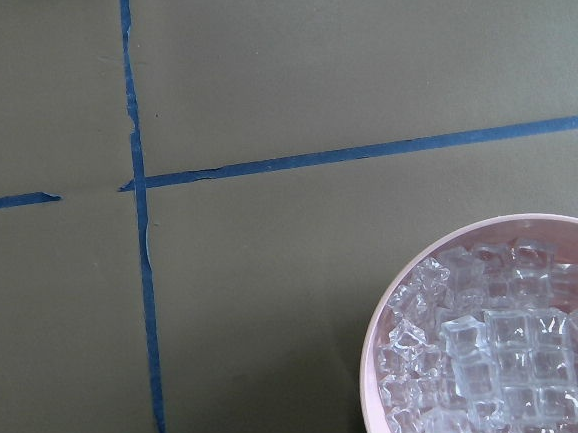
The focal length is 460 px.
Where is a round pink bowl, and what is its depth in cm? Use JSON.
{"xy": [556, 229], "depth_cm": 28.4}
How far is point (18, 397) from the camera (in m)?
0.41
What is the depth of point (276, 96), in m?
0.40
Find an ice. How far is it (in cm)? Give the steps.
Pixel: (448, 429)
Endpoints: (425, 427), (470, 427)
Apparent size = 470 − 425 = 45 px
True size ≈ 2.9 cm
Distance = focal length × true size / apparent size = 460 × 2.9 / 45 = 29.6 cm
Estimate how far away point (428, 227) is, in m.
0.37
